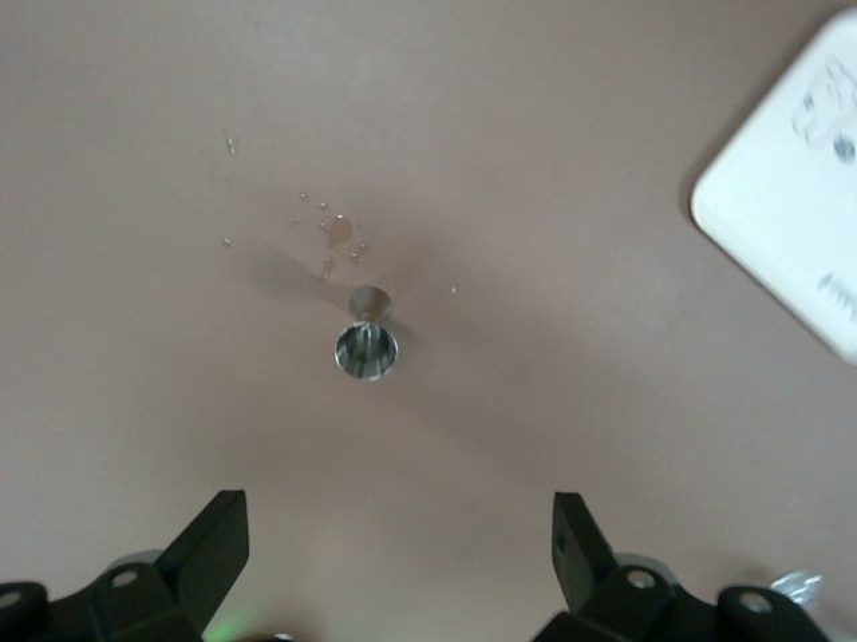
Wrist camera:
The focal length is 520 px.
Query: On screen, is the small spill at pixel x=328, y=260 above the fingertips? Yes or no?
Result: yes
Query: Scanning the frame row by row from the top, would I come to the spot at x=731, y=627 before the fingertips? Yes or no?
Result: no
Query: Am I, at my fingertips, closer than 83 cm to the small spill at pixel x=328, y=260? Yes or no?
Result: yes
